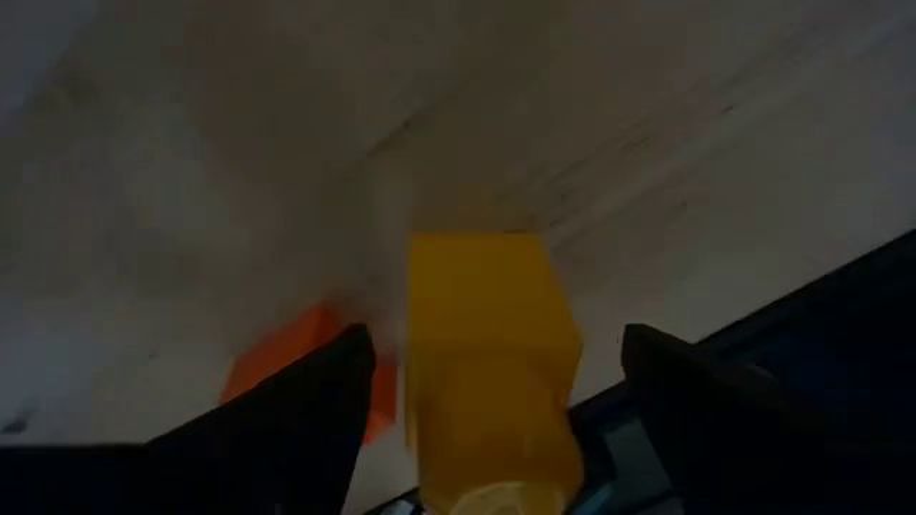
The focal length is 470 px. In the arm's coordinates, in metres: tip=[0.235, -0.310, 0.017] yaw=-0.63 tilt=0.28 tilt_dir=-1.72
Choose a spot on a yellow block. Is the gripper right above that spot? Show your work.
Yellow block: at (487, 336)
Spot straight below the gripper: (491, 299)
Error right in the picture ≈ -0.008 m
Error up in the picture ≈ 0.020 m, after correcting for the viewing angle (in raw pixels, the point is below the landing spot)
Picture right, in the arm's axes = (cos(yaw), sin(yaw)) = (cos(-0.63), sin(-0.63)) = (0.808, -0.589)
Picture up, in the arm's axes = (-sin(yaw), cos(yaw)) = (0.589, 0.808)
Move = error right × picture right + error up × picture up = -0.008 × (0.808, -0.589) + 0.020 × (0.589, 0.808) = (0.005, 0.021) m
Goal = tip + move = (0.235, -0.310) + (0.005, 0.021) = (0.240, -0.289) m
Length of the move = √(0.005² + 0.021²) = 0.022 m
Lined up (within 0.02 m)? 0.022 ≥ 0.02, so no
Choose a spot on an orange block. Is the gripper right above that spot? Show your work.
Orange block: at (281, 349)
Spot straight below the gripper: (491, 299)
Error right in the picture ≈ -0.055 m
Error up in the picture ≈ -0.008 m
Picture right, in the arm's axes = (cos(yaw), sin(yaw)) = (cos(-0.63), sin(-0.63)) = (0.808, -0.589)
Picture up, in the arm's axes = (-sin(yaw), cos(yaw)) = (0.589, 0.808)
Move = error right × picture right + error up × picture up = -0.055 × (0.808, -0.589) + (-0.008) × (0.589, 0.808) = (-0.049, 0.026) m
Goal = tip + move = (0.235, -0.310) + (-0.049, 0.026) = (0.186, -0.284) m
Length of the move = √((-0.049)² + 0.026²) = 0.055 m
Lined up (within 0.02 m)? 0.055 ≥ 0.02, so no
